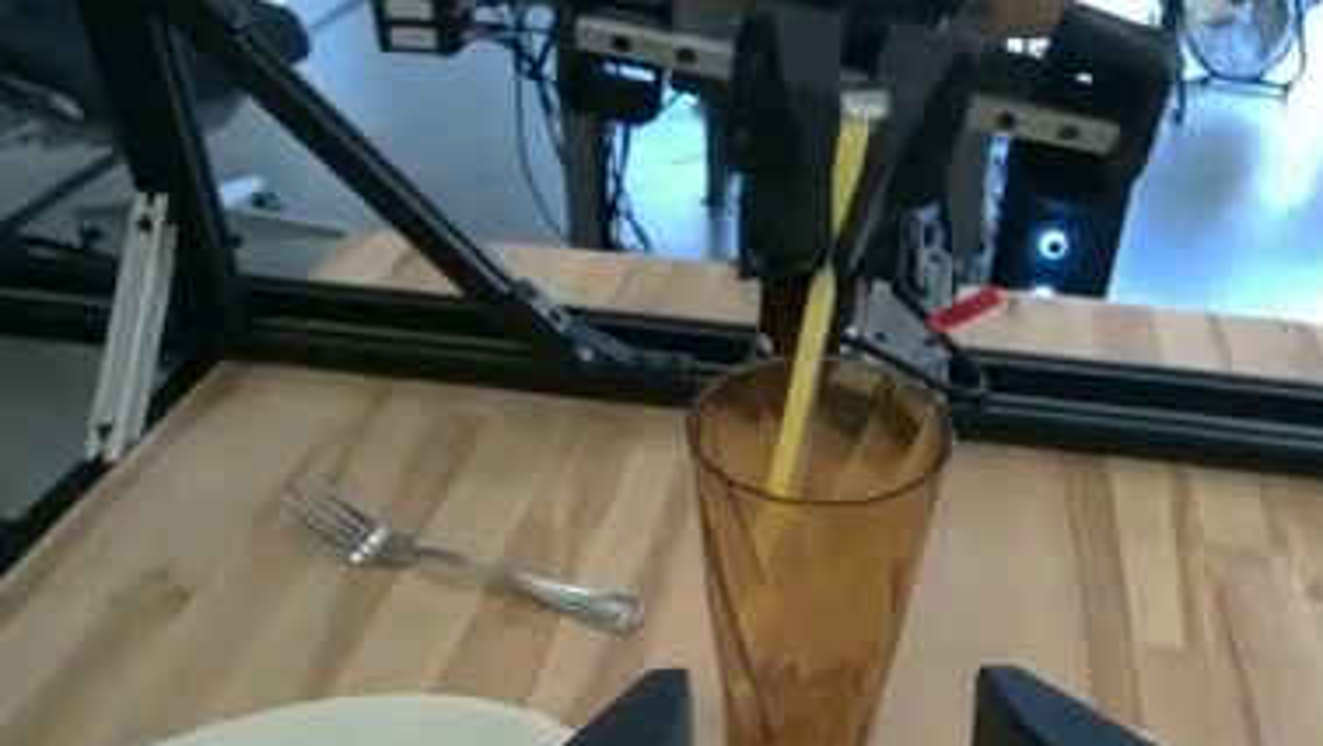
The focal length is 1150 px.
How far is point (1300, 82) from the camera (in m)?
3.685
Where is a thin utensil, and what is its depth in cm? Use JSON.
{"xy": [362, 541], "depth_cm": 57.1}
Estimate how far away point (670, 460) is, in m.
0.633
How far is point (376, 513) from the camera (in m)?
0.593
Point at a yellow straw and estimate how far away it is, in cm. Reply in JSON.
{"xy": [862, 103], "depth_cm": 32.1}
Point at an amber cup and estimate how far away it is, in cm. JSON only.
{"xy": [813, 548], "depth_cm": 36.9}
